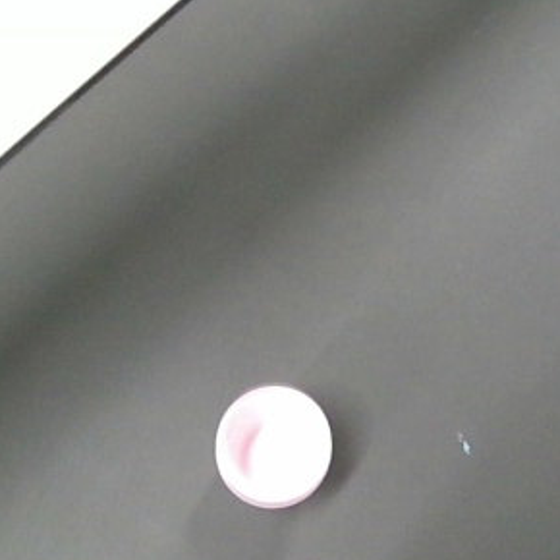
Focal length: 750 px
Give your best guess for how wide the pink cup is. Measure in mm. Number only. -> 77
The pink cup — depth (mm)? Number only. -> 510
